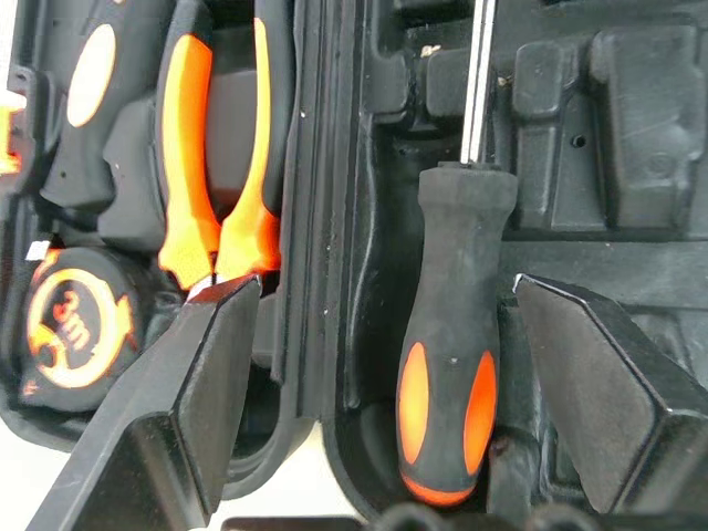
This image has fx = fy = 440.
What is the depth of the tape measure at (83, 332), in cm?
15.3
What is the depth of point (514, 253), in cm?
11.3
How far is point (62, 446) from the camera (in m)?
0.144
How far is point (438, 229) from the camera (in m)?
0.101
